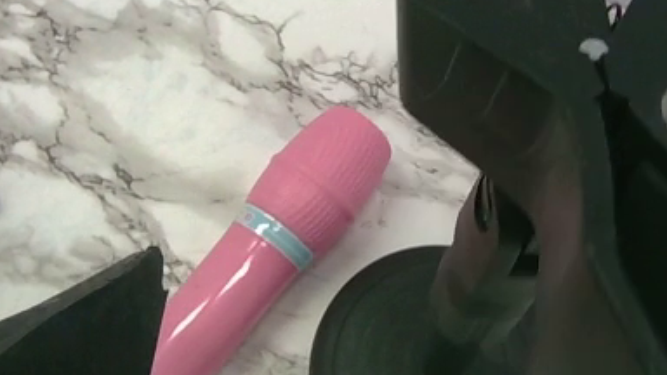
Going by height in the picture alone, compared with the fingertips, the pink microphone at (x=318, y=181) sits higher.
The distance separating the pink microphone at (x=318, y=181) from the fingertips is 14 cm.
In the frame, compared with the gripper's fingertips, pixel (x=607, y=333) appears lower.
